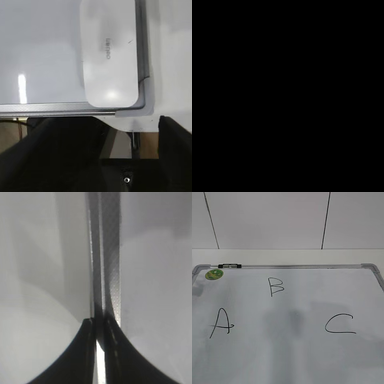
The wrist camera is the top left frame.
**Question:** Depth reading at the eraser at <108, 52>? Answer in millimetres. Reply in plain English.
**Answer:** 210 mm or so.

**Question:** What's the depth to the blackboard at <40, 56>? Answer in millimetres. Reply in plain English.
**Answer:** Depth: 261 mm.

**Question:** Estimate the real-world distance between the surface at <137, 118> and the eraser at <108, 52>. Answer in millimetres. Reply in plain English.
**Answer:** Somewhere around 97 mm.

